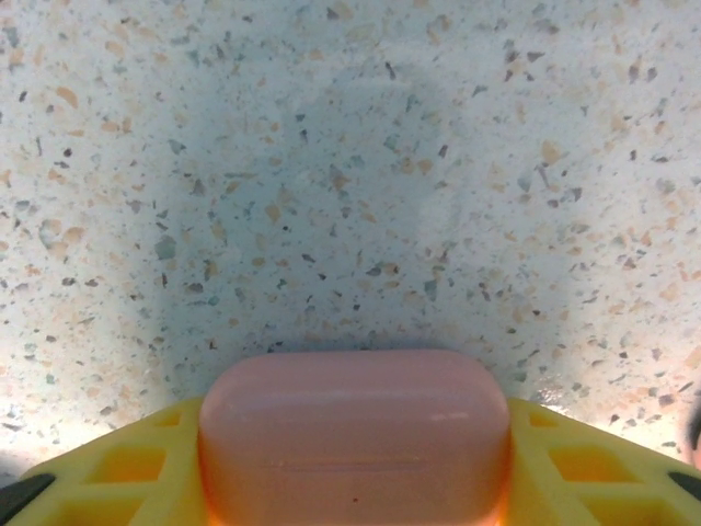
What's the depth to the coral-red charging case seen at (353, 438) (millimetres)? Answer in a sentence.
From where the picture was taken, the coral-red charging case seen at (353, 438) is about 69mm away.
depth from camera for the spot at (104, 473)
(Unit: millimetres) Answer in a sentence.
The range from the camera to the spot at (104, 473) is 66mm.
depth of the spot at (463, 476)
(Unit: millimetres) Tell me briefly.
The camera is separated from the spot at (463, 476) by 73mm.
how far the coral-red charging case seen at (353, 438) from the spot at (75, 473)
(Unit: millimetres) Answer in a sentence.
In the real scene, the coral-red charging case seen at (353, 438) and the spot at (75, 473) are separated by 42mm, point to point.
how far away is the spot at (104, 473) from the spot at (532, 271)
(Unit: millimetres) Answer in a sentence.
Taking depth into account, the spot at (532, 271) and the spot at (104, 473) are 84mm apart.
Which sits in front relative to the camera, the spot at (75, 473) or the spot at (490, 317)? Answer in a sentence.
Between the spot at (75, 473) and the spot at (490, 317), the one more in the foreground is the spot at (75, 473).
